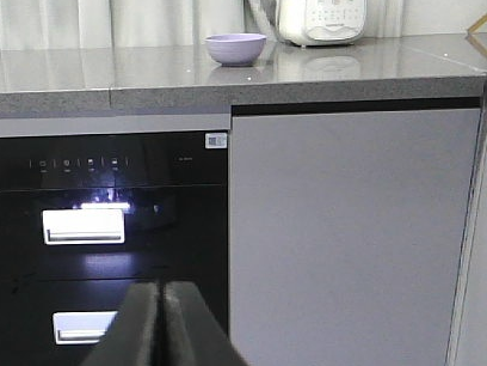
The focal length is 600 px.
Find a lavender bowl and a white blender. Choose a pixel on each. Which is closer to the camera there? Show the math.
Lavender bowl: pixel (228, 48), depth ≈ 125.1 cm
White blender: pixel (321, 8), depth ≈ 146.3 cm
Compare the depths: 125.1 < 146.3
Closer: lavender bowl
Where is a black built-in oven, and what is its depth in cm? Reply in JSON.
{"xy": [56, 221], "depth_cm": 121.7}
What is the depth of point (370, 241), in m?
1.213
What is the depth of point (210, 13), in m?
1.692
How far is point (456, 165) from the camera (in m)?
1.150
